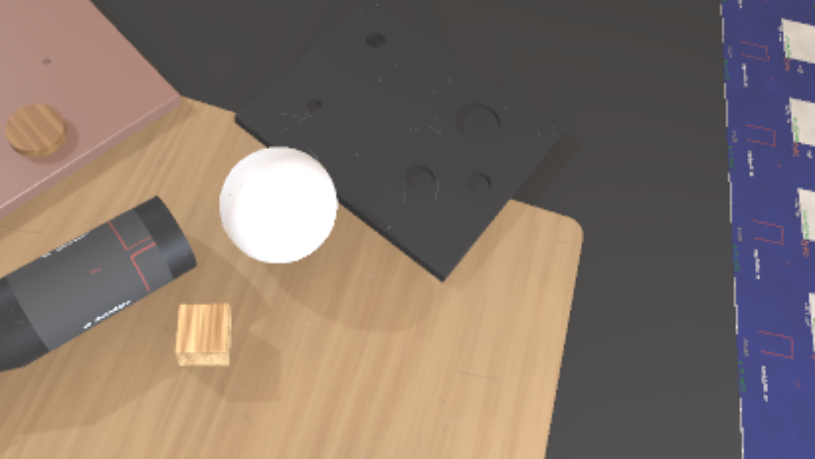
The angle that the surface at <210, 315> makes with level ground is 1 deg.
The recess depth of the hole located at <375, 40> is 0.6 centimetres.
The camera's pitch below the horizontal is 64 deg.
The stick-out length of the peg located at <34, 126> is 0.8 centimetres.
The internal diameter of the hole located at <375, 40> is 1.4 centimetres.
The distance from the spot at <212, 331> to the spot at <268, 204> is 7.3 centimetres.
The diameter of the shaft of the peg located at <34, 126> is 3.3 centimetres.
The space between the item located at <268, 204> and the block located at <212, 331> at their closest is 2.9 centimetres.
